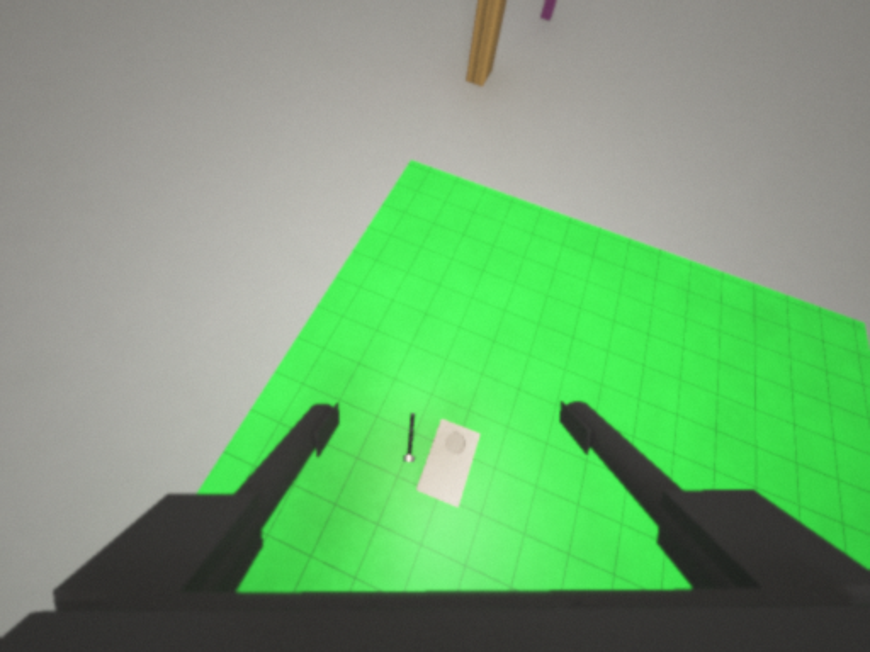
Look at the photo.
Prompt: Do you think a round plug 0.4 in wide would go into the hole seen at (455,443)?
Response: Yep.

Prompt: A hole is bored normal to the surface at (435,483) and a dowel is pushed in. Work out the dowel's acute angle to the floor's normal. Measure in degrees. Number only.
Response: 0

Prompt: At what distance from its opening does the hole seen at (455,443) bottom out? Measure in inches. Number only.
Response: 0.2

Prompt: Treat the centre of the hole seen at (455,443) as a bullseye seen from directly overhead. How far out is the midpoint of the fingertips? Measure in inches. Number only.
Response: 1.1

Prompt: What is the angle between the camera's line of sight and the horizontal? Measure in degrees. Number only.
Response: 66

